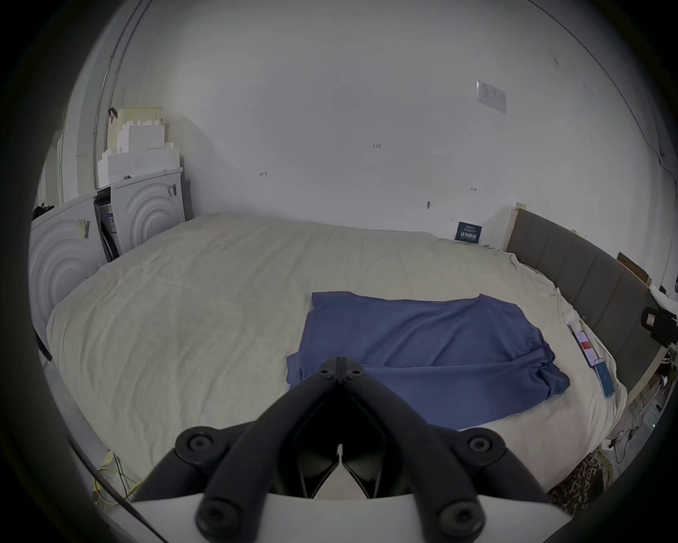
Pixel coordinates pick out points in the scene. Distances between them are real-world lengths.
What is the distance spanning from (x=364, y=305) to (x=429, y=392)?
0.246 metres

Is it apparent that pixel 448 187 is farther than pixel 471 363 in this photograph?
Yes

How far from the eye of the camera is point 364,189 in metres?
1.063

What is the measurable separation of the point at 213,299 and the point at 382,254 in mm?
593

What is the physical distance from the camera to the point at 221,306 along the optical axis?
0.426 meters

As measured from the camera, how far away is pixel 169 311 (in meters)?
0.376

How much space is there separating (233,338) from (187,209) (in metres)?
1.400

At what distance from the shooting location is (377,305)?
0.482 meters

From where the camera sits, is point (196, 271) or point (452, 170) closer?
point (196, 271)

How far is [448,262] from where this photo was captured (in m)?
0.760

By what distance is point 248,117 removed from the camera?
0.906 m

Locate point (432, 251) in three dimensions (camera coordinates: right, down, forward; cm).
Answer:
(41.7, -8.8, 84.9)

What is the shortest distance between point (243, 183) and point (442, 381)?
4.411ft

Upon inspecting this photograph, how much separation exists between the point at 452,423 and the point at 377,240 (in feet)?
2.554

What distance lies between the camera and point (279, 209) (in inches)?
45.92

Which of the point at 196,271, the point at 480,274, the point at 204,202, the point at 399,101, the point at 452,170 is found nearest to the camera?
the point at 196,271

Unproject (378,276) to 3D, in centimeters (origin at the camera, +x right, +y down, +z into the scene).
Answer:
(11.9, 1.4, 61.4)

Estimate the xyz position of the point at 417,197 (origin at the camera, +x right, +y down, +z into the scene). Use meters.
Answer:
(0.443, -0.413, 1.045)

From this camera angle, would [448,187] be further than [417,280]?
Yes

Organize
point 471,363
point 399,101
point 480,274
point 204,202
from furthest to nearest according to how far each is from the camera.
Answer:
point 204,202 → point 399,101 → point 480,274 → point 471,363

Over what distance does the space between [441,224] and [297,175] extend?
88.7 cm

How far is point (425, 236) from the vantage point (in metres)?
1.041

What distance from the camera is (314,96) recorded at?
0.835 meters
